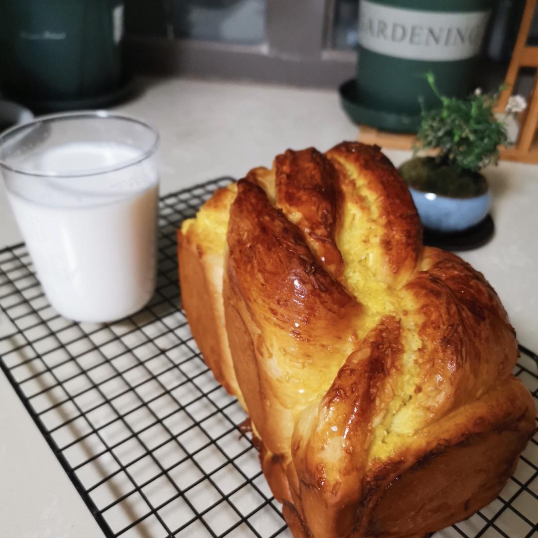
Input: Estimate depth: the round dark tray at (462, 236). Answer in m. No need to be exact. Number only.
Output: 0.69
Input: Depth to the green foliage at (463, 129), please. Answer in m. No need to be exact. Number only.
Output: 0.65
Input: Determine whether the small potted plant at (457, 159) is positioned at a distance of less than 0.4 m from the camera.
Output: Nope
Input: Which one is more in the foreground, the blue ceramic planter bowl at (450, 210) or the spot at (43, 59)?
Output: blue ceramic planter bowl at (450, 210)
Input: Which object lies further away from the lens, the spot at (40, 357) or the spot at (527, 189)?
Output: spot at (527, 189)
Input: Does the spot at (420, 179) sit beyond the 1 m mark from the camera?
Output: Nope
